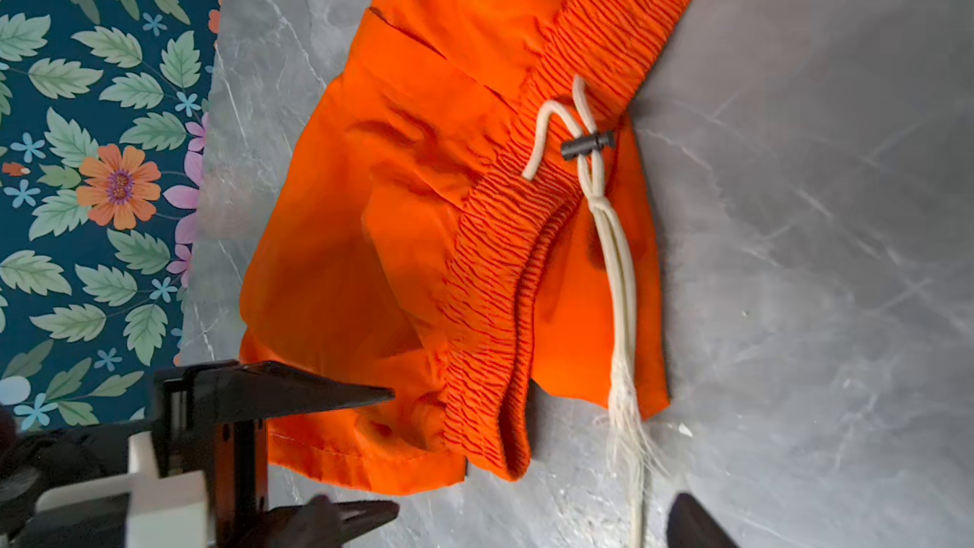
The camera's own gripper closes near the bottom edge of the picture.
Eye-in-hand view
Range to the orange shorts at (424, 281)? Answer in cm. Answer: 25.9
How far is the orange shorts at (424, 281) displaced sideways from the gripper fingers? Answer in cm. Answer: 3.6 to the left
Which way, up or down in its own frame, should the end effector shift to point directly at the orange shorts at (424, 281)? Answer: down
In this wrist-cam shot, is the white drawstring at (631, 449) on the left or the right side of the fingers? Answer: right
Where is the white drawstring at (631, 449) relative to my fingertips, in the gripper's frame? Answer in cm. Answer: 5.7 to the right, 7.4 down and 8.0 forward
